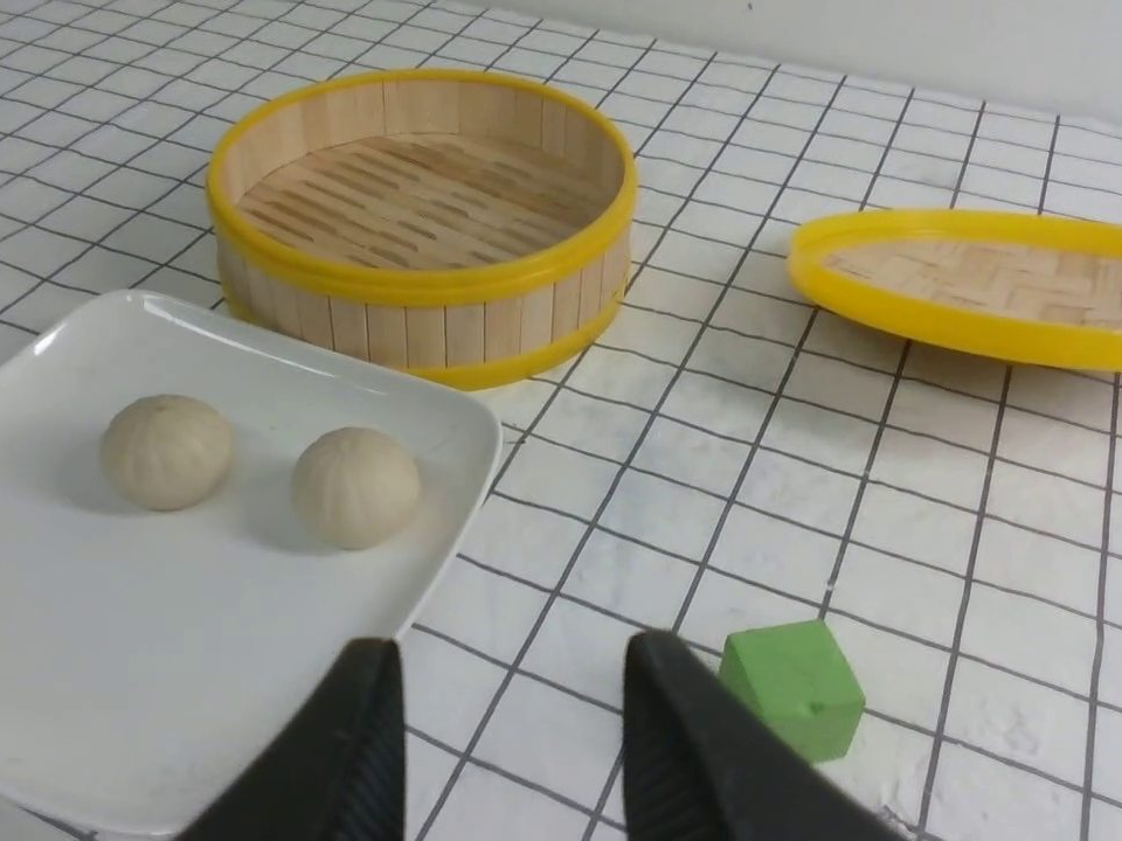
Query: Assuming x increases rightward, does the round cream dough bun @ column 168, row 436 have a smaller x-coordinate than the image's centre pixel?
Result: yes
Query: If this photo were printed mirror-reversed across a two-page spread, which page would the round cream dough bun be on, left or right?
Result: right
